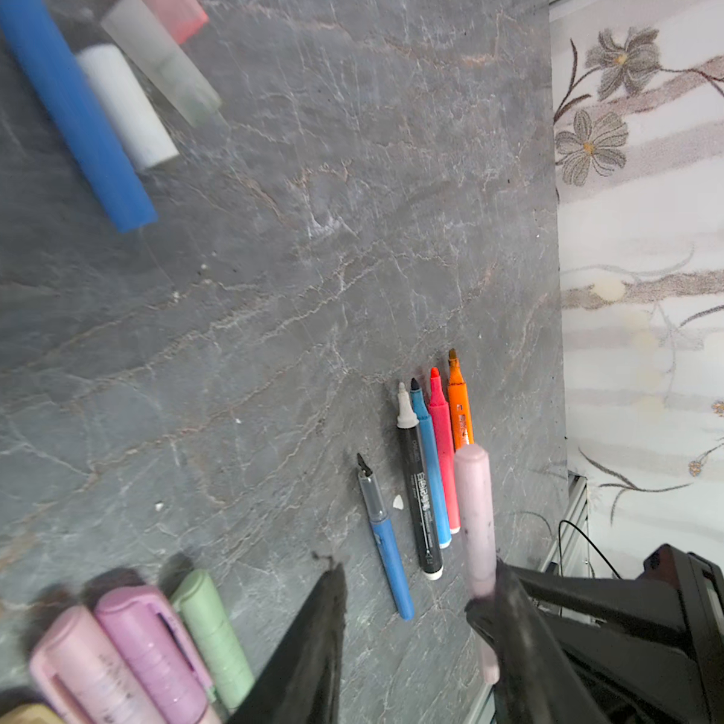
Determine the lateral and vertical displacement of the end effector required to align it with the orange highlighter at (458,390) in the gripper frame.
Right by 0.032 m / down by 0.074 m.
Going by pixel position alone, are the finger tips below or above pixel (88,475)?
Below.
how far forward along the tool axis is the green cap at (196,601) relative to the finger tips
Approx. 0.032 m.
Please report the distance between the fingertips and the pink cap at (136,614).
Approx. 0.103 m.
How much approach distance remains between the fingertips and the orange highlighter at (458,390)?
Approx. 0.207 m.
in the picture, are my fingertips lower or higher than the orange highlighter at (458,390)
Lower.
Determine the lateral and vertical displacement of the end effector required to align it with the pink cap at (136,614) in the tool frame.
Left by 0.092 m / down by 0.042 m.
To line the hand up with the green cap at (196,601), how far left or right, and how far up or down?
Left by 0.081 m / down by 0.053 m.
